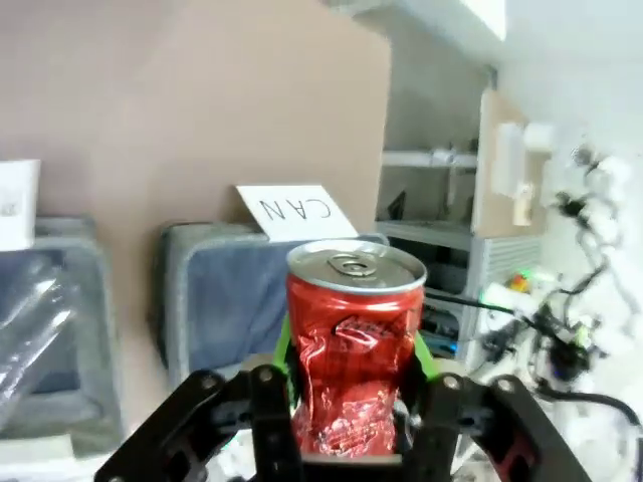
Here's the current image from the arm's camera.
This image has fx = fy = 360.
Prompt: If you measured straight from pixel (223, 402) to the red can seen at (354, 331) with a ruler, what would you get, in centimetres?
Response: 4.8 centimetres.

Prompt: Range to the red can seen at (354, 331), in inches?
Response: 4.6 inches.

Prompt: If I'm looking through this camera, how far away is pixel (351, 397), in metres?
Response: 0.121 metres.

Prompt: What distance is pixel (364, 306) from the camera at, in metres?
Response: 0.115 metres.

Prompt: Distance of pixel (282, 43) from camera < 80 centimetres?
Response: Yep.

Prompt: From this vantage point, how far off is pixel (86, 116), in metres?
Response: 0.264 metres.

